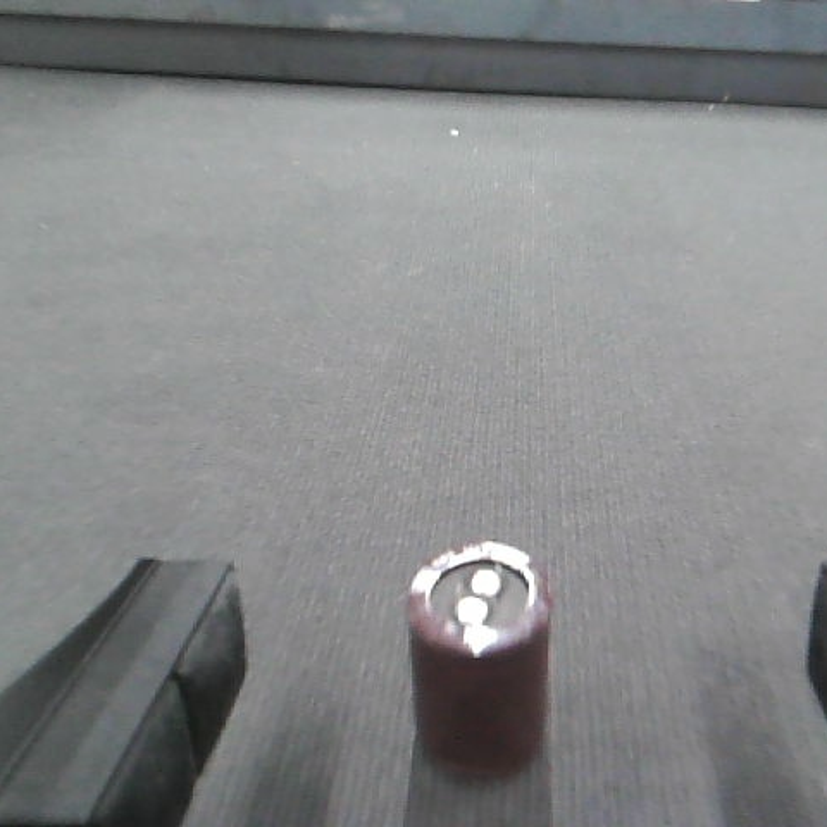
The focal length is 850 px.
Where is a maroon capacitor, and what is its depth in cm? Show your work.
Position in the image: (479, 602)
Opposite edges: (412, 659), (547, 659)
Span in pixels = 547 - 412 = 135 px
Physical span: about 2.5 cm
Depth = focal length * physical span / span in pixels = 850 * 2.5 / 135 = 15.7 cm
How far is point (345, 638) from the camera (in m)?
0.204
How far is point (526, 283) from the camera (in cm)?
37.7
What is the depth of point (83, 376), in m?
0.288
